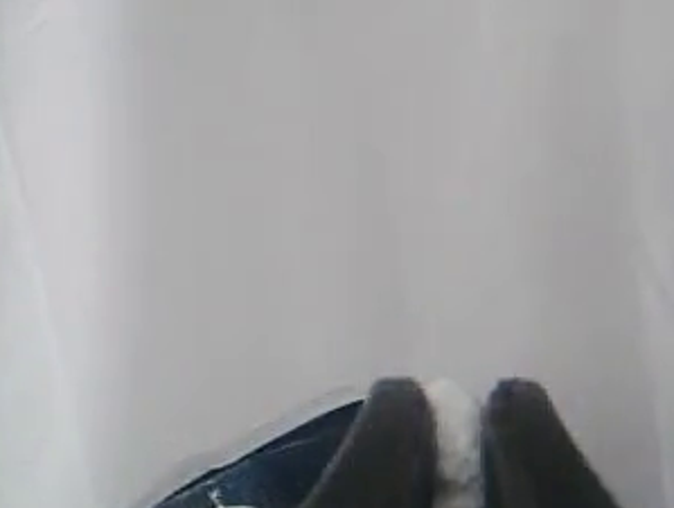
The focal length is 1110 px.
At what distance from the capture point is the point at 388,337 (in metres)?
0.789

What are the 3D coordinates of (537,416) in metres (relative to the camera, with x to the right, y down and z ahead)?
(0.019, 0.015, 0.104)

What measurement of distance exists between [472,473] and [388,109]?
661 mm

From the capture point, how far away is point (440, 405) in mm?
109

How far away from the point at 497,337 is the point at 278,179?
23.7 centimetres

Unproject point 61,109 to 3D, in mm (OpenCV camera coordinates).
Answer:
(-152, -81, 630)

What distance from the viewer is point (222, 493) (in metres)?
0.319

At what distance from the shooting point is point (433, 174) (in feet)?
2.558

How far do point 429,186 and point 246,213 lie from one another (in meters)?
0.147

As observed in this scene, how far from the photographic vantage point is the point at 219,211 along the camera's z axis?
691 mm

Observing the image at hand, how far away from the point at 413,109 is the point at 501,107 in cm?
7.9

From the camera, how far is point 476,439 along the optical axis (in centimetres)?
10.1

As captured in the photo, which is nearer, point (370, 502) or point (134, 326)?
point (370, 502)

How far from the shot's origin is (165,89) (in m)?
0.658

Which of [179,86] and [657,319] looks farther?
[657,319]

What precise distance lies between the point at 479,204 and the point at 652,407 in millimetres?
280

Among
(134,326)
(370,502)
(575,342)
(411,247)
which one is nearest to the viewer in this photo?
(370,502)

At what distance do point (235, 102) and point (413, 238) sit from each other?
17.3cm

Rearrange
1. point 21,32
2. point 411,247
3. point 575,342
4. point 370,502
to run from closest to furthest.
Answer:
point 370,502, point 21,32, point 411,247, point 575,342

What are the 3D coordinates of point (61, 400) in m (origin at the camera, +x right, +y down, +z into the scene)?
(-0.154, 0.082, 0.659)

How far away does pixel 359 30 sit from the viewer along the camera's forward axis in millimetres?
721

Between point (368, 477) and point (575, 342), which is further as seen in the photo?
point (575, 342)

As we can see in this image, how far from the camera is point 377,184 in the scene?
755 millimetres
